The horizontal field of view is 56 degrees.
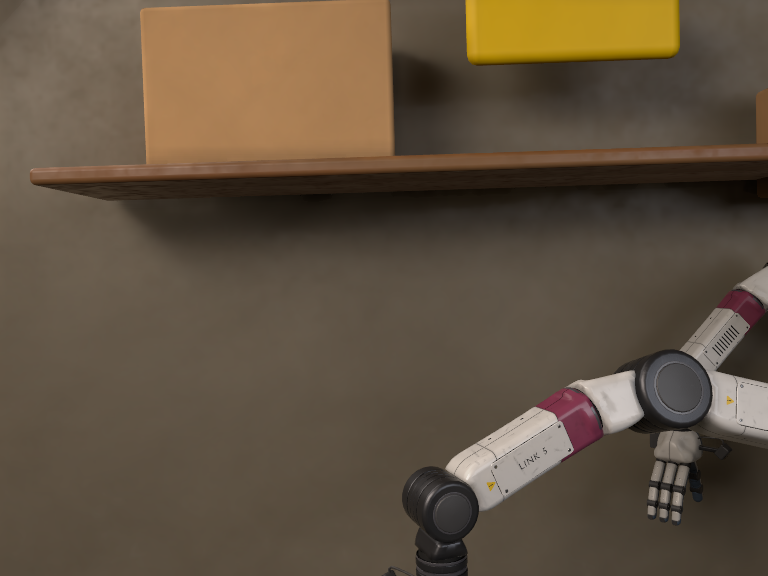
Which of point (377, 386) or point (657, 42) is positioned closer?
point (657, 42)

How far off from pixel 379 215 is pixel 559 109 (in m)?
0.452

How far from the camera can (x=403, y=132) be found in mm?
1555

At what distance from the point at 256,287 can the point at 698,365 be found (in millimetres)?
969

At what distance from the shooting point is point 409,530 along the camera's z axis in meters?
1.585

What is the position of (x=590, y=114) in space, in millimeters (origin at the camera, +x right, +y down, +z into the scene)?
(447, -375, 1545)

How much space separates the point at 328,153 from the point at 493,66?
0.493m

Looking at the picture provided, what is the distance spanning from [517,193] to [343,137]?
0.462 meters

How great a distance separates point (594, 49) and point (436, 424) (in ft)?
2.717

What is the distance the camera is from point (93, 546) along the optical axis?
1602 millimetres

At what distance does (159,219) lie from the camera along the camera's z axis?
157.3 centimetres

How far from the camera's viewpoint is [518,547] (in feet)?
5.189

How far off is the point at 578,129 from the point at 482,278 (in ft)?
1.256

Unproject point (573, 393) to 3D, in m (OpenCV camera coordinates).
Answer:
(0.229, 0.127, 0.862)

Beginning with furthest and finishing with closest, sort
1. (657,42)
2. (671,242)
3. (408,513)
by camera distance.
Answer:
(671,242), (657,42), (408,513)

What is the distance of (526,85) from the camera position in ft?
5.072

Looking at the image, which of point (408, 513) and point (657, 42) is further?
point (657, 42)

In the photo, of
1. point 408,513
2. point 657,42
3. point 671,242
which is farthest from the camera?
point 671,242

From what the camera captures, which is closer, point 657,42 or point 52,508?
point 657,42

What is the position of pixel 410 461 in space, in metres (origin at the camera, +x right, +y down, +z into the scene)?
(0.059, 0.384, 1.580)

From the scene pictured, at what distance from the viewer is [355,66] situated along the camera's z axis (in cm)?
127.0

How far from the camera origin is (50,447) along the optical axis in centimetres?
159.6

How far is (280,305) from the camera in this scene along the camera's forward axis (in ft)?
5.164
